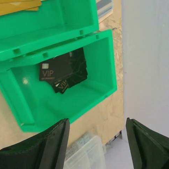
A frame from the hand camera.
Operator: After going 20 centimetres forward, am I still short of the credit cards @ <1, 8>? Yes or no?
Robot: no
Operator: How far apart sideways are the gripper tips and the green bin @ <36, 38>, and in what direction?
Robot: To be in line with the green bin @ <36, 38>, the fingertips should slide 7 centimetres left.
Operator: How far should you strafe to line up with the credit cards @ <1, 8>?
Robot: The left/right displacement of the credit cards @ <1, 8> relative to the tool tip is 12 centimetres left.
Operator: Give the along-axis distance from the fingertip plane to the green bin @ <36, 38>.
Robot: Along the tool axis, the green bin @ <36, 38> sits beyond the tool tip by 9 centimetres.
